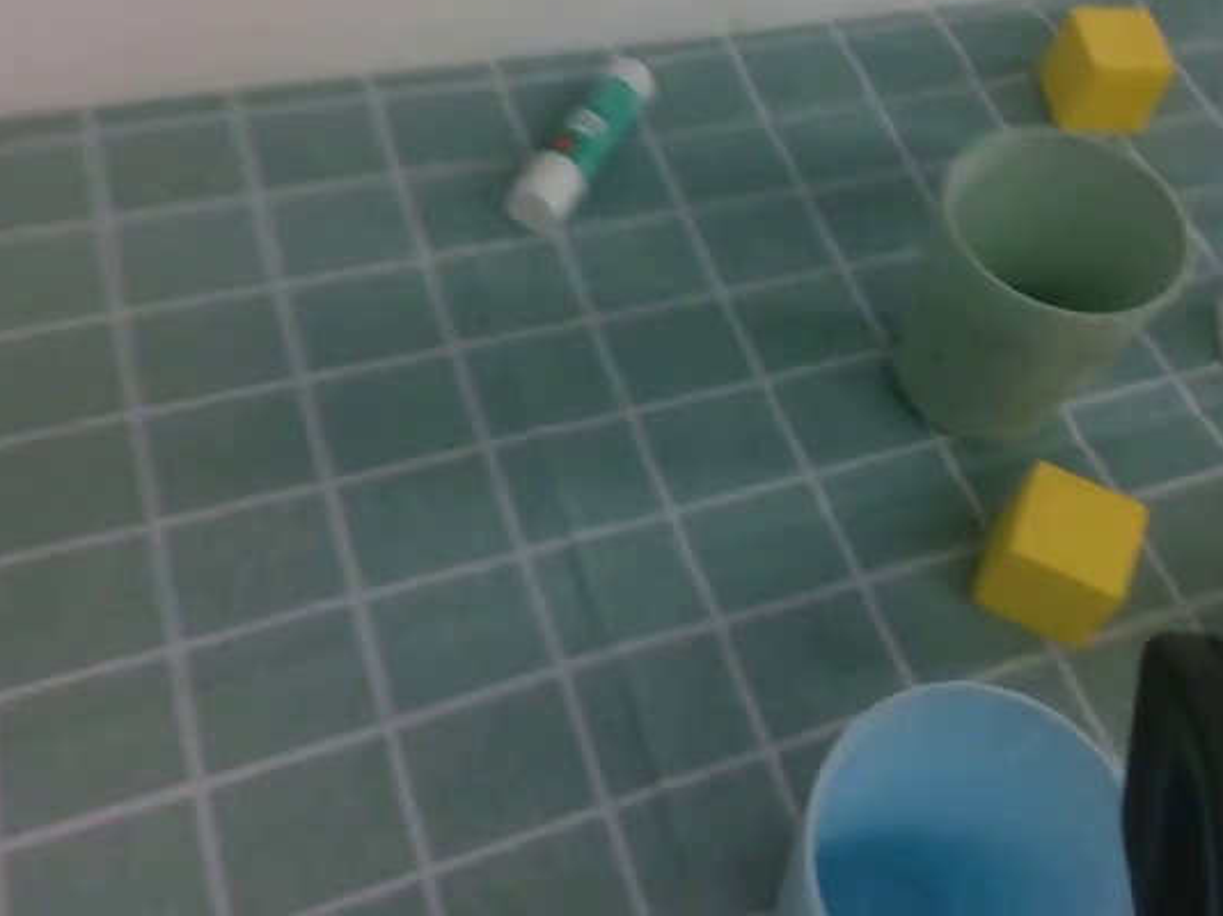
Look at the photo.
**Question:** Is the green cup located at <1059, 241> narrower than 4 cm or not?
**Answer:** No.

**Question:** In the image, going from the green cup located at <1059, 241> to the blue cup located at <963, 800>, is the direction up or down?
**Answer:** Down.

